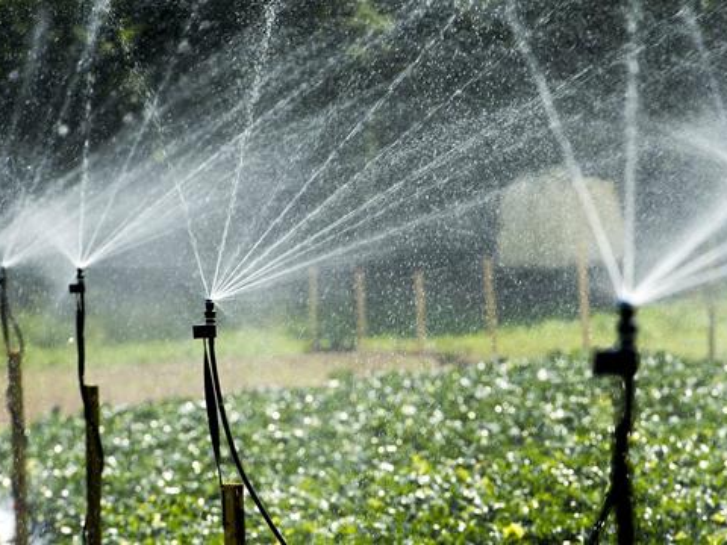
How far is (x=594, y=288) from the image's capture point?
14501 mm

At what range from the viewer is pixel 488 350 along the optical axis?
1317cm

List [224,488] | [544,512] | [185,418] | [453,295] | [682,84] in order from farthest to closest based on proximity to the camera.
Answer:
[453,295]
[682,84]
[185,418]
[544,512]
[224,488]

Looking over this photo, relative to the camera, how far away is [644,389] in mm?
8613

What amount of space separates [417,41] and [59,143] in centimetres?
377

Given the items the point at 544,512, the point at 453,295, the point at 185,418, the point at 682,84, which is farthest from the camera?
the point at 453,295

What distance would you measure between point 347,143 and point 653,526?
7.15 meters

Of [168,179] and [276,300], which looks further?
[276,300]

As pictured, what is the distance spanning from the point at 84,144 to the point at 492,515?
8.45 m

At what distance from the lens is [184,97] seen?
12.1 metres

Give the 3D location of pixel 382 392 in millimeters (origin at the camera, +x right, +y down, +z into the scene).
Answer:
(149, 946, 9811)

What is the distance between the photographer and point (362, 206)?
1306 centimetres

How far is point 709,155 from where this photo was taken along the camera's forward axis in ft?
42.0

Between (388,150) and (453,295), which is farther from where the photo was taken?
(453,295)

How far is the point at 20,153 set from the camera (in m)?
11.9

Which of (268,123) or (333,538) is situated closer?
(333,538)

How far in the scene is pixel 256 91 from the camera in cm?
1168

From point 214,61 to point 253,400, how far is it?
3506 millimetres

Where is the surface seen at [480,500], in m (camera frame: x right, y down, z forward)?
(0.55, 1.06, 5.82)

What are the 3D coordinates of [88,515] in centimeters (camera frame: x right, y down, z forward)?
(-97, 86, 444)

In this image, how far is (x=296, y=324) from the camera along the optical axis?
53.3 ft

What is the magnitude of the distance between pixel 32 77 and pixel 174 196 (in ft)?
5.93

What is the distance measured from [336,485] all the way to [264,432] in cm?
193
